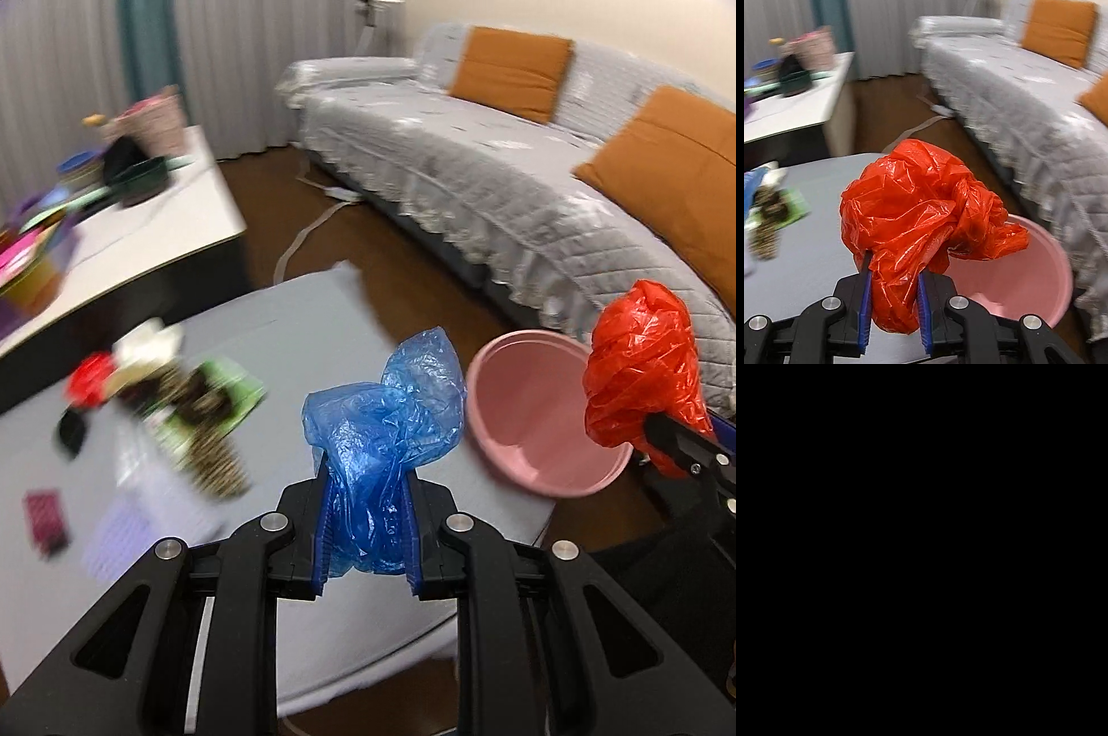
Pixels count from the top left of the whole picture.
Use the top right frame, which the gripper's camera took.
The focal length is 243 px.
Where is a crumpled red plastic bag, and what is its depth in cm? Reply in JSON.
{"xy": [922, 209], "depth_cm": 11.4}
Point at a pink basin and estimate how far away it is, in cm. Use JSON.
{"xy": [1032, 268], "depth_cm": 40.6}
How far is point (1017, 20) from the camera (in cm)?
120.4
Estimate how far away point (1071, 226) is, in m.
0.436
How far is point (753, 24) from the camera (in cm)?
152.5
